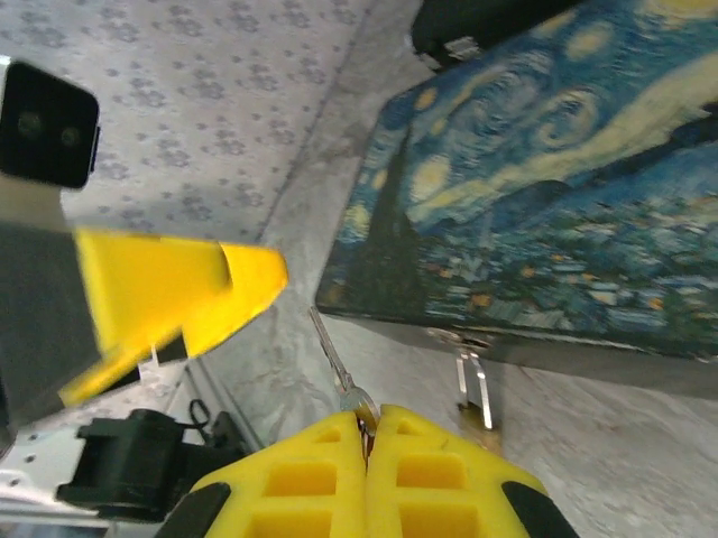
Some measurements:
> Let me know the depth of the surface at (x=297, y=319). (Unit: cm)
49.6 centimetres
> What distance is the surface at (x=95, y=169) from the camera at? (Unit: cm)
60.1 centimetres
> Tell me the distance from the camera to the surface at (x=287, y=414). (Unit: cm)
43.6 centimetres
